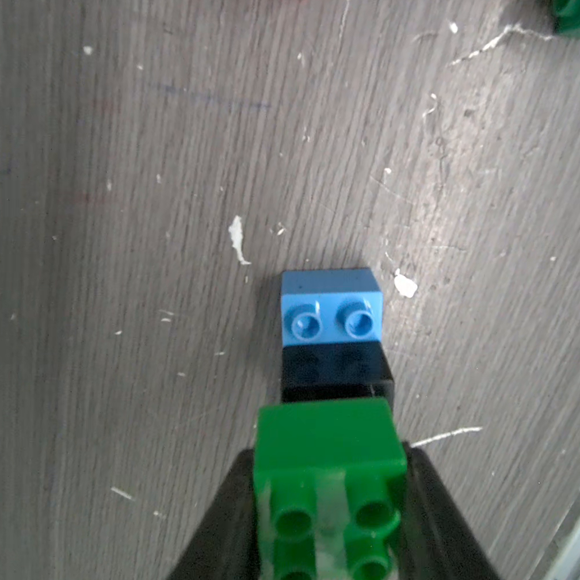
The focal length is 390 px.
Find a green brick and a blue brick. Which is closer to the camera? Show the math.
Green brick: at (328, 450), depth ≈ 7.8 cm
Blue brick: at (332, 302), depth ≈ 11.7 cm
Comparison: 7.8 < 11.7
Closer to the camera: green brick
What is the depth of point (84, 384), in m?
0.140
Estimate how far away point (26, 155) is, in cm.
11.7
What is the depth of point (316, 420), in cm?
8.5
